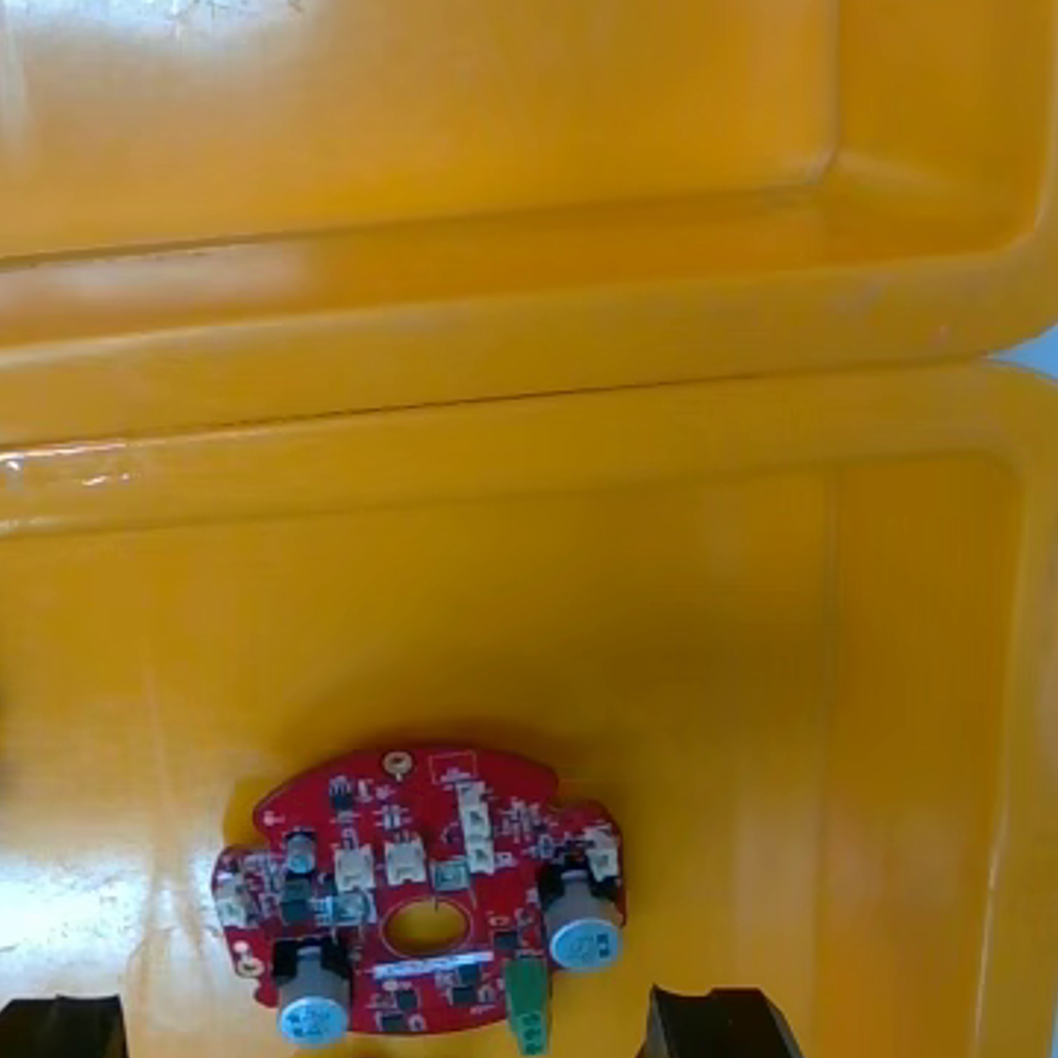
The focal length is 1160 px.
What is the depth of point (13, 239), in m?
0.222
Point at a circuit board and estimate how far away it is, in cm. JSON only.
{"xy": [348, 850], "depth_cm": 25.1}
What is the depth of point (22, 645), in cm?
24.8
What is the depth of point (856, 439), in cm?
17.0
